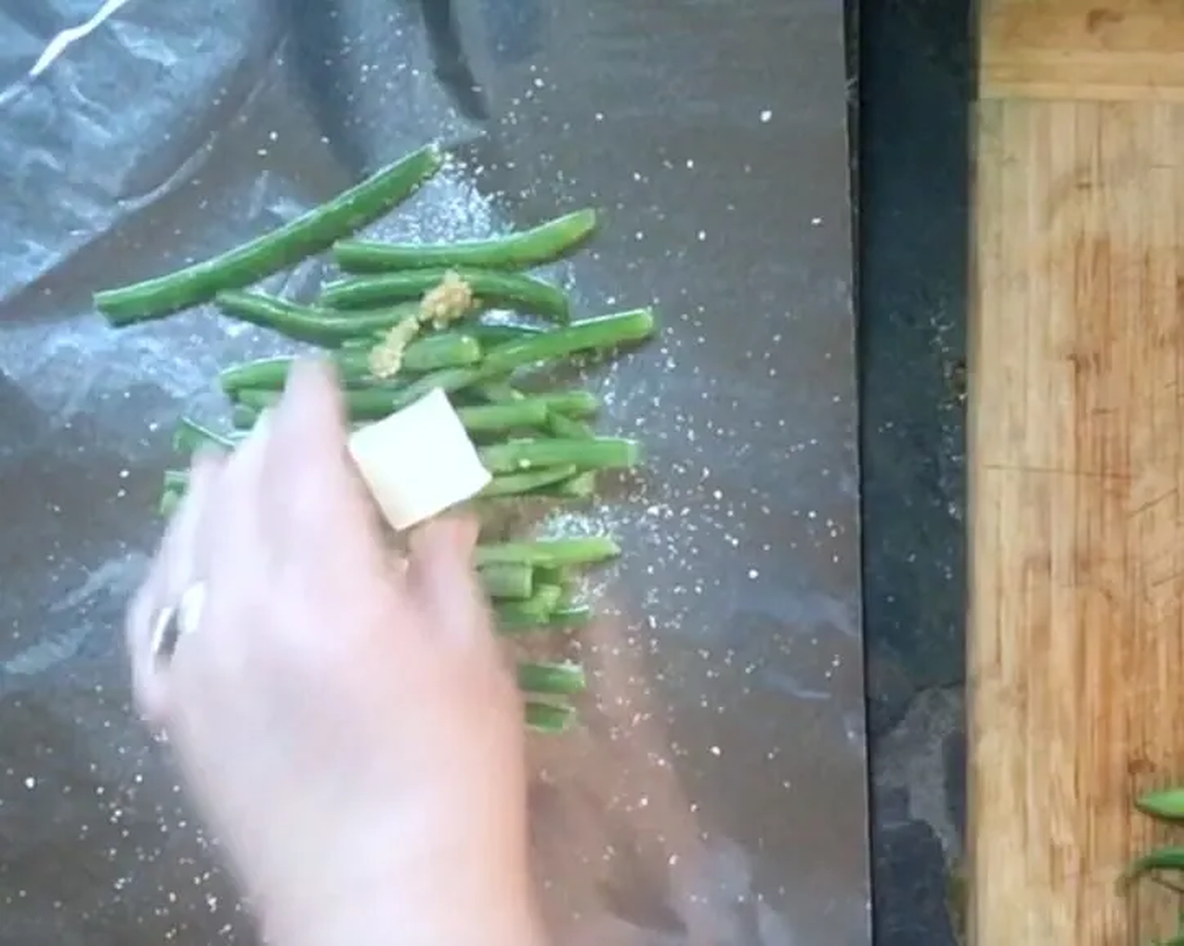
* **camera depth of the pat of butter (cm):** 81.9
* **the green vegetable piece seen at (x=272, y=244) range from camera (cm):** 83.2
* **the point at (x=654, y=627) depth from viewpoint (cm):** 82.8
